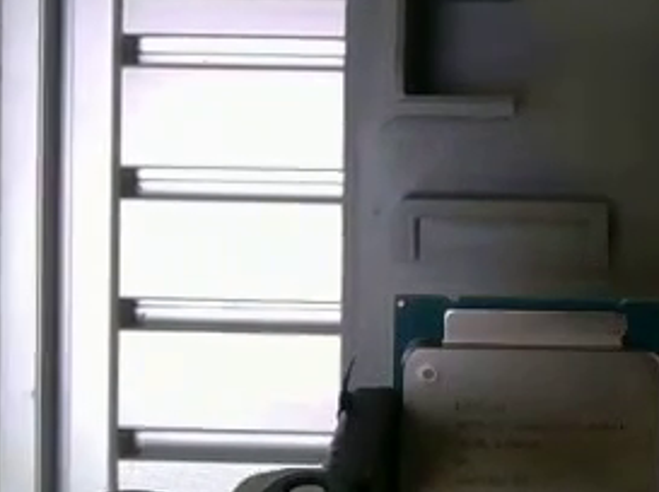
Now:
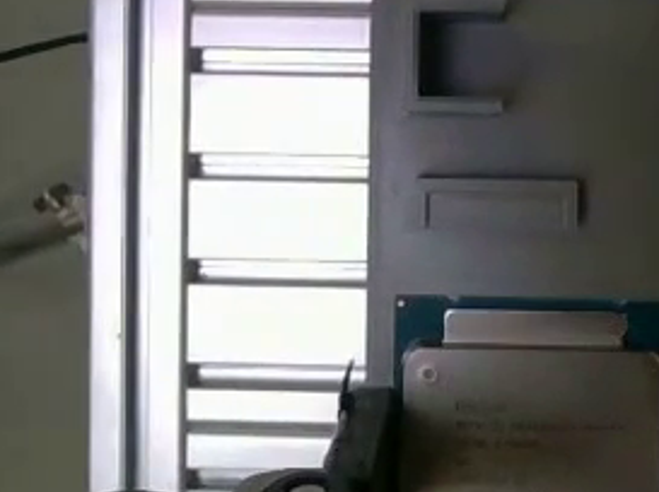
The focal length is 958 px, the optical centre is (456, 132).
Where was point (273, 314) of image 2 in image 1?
[226, 367]
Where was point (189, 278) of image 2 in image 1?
[121, 321]
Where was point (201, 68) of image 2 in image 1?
[136, 61]
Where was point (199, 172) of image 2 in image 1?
[134, 189]
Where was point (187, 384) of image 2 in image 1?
[119, 454]
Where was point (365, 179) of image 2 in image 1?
[339, 198]
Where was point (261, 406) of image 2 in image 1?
[212, 481]
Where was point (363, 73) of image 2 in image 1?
[336, 66]
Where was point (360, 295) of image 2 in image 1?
[334, 343]
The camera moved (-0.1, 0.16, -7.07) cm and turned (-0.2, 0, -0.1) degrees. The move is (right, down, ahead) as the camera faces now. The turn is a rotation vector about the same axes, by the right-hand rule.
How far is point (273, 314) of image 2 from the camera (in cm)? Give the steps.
Match in image 1: (226, 367)
Lens distortion: small
Without the rotation = (226, 367) rotated by (0.2, 0, 0.1) degrees = (226, 363)
Disparity in y = 363 − 314 = 49 px
Pixels from centre = 363 − 132 = 231 px
Depth = (focal length × move down − pixels from centre × move ahead) ÷ disparity = (958 × 0.16 − 231 × (-7.07)) ÷ 49 = (153.28 − (-1633.17)) ÷ 49 = 1786.45 ÷ 49 = 36.5 cm
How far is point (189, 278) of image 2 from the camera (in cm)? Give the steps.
Match in image 1: (121, 321)
Lens distortion: small
Without the rotation = (121, 321) rotated by (0.2, 0, 0.1) degrees = (121, 317)
Disparity in x = 121 − 189 = -68 px
Pixels from centre = 121 − 456 = -335 px
Depth = (focal length × move right − pixels from centre × move ahead) ÷ disparity = (958 × (-0.1) − (-335) × (-7.07)) ÷ (-68) = (-95.8 − 2368.45) ÷ (-68) = -2464.25 ÷ (-68) = 36.2 cm
